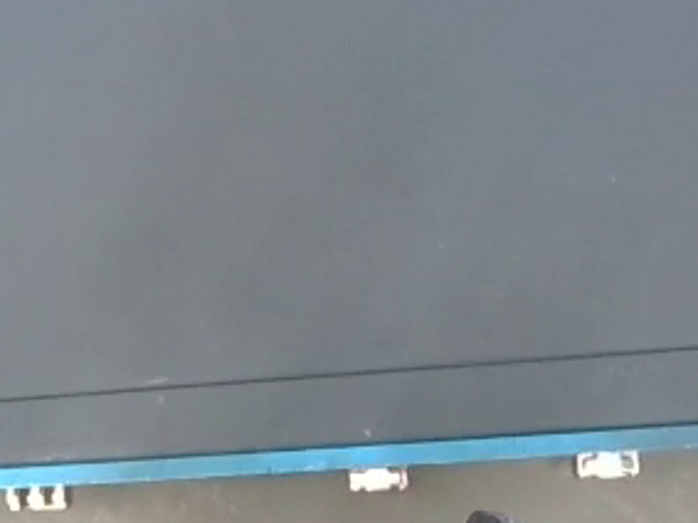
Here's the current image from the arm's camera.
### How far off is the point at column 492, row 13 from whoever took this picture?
I'd say 0.233m.

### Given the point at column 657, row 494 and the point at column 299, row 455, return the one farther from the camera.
The more distant is the point at column 657, row 494.

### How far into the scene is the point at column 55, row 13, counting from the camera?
Roughly 0.237m from the viewpoint.

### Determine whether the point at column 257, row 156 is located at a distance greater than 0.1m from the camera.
Yes.

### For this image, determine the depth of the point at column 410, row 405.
That's 0.213m.

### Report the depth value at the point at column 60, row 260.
It's roughly 0.222m from the lens.

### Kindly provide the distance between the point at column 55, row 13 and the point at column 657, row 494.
Around 0.190m.

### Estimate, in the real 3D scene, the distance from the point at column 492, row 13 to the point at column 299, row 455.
About 0.108m apart.

